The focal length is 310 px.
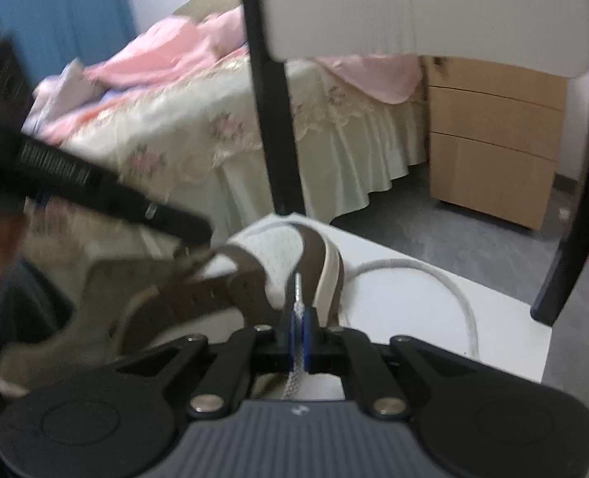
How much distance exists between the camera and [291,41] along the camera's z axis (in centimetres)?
25.4

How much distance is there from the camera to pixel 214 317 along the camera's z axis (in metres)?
0.168

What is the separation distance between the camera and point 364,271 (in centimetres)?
27.4

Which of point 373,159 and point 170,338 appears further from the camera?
point 373,159

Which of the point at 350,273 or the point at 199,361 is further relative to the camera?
the point at 350,273

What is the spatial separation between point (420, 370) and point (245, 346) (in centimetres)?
4.7

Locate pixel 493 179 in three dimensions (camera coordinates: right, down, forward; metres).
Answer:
(0.581, -0.176, 0.757)

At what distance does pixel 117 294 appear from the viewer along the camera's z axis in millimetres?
176

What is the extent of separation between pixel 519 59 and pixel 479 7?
0.043 meters

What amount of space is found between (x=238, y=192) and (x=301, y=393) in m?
0.399

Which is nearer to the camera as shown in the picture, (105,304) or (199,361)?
(199,361)

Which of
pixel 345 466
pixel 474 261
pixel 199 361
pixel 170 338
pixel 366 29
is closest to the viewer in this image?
pixel 345 466

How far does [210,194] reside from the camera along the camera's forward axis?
1.649ft

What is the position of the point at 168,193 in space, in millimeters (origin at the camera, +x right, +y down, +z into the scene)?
(-195, -71, 449)

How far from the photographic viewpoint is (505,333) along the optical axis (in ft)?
0.624

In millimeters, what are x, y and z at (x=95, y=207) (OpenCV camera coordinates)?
(-87, -14, 115)

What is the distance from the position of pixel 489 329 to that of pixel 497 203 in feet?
2.544

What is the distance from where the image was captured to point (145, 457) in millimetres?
38

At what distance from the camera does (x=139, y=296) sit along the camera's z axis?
5.28 inches

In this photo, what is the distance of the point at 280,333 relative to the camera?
9.9cm

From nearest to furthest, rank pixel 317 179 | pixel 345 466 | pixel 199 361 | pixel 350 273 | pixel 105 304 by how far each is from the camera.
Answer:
pixel 345 466
pixel 199 361
pixel 105 304
pixel 350 273
pixel 317 179

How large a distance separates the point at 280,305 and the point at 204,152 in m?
0.358

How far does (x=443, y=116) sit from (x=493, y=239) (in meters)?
0.398
